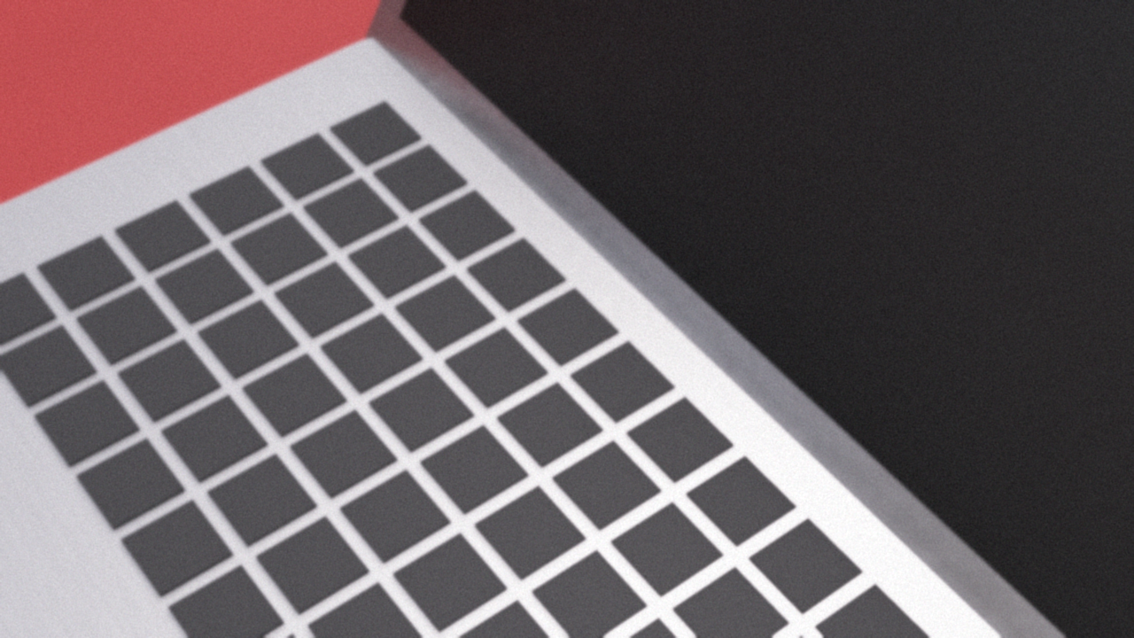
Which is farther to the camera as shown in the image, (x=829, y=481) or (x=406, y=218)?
(x=406, y=218)

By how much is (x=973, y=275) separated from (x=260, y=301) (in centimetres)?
15.2

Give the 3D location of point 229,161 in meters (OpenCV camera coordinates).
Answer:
(-0.079, -0.037, 0.408)

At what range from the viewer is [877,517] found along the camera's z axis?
0.34 metres

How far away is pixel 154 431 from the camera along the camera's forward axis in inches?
14.01

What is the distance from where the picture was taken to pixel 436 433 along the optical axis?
355mm

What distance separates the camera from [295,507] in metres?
0.34

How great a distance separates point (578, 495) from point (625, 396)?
2.7 centimetres

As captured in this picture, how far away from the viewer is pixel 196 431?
1.163 feet

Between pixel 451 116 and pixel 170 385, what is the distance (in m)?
0.10

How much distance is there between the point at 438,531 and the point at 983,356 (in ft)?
0.36

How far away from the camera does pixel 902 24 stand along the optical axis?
13.10 inches

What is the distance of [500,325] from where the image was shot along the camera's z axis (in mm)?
376

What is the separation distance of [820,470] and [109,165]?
0.593ft

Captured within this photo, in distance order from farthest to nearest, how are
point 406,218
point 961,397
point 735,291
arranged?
point 406,218
point 735,291
point 961,397

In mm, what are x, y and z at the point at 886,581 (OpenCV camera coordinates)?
(61, 50, 334)

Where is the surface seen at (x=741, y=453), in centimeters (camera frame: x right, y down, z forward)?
(3.6, 2.7, 35.4)

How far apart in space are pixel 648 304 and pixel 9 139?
0.554 ft

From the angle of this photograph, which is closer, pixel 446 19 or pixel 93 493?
pixel 93 493

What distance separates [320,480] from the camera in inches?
13.65

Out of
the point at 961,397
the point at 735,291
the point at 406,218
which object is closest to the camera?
the point at 961,397

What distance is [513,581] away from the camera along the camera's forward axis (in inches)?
13.10

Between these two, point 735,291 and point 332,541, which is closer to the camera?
point 332,541
